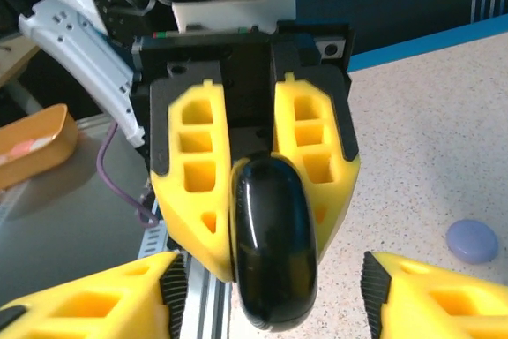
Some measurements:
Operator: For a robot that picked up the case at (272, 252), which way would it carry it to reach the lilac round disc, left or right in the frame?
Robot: right
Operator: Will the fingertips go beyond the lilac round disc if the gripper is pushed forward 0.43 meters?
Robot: yes
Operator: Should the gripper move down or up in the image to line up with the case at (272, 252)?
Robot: up
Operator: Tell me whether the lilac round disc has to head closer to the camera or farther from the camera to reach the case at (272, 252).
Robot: closer
